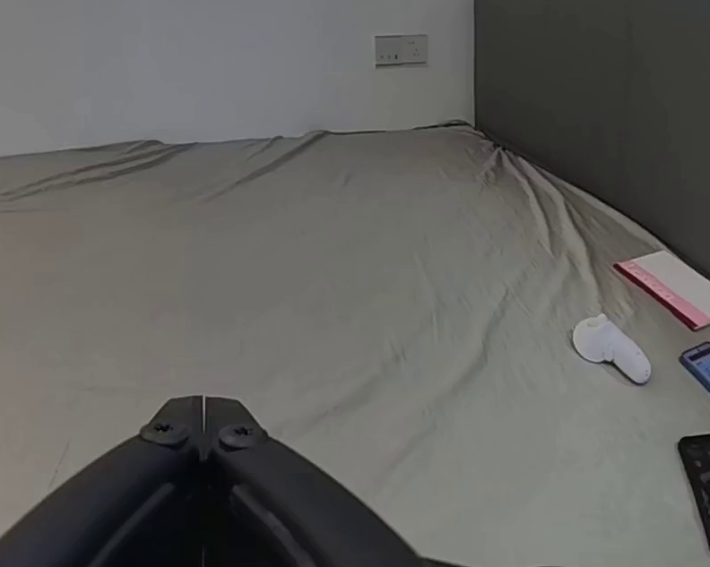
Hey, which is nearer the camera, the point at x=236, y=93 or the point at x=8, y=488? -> The point at x=8, y=488.
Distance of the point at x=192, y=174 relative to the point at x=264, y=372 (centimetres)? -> 78.4 cm.
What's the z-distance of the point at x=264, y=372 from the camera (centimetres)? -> 62.9 cm.
